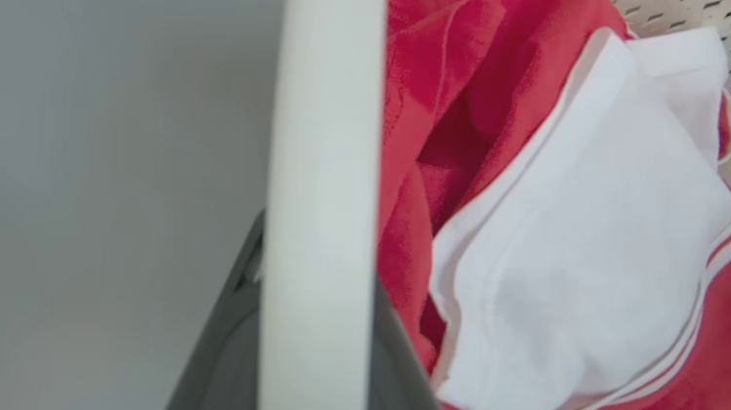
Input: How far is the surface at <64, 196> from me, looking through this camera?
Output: 186 mm.
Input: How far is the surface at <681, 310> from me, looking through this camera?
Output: 174 mm.
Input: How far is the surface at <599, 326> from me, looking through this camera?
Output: 152 mm.
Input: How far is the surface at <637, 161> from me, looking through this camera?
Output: 151 mm.
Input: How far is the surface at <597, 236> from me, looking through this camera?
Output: 150 mm.
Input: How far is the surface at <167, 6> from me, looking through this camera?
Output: 202 mm.
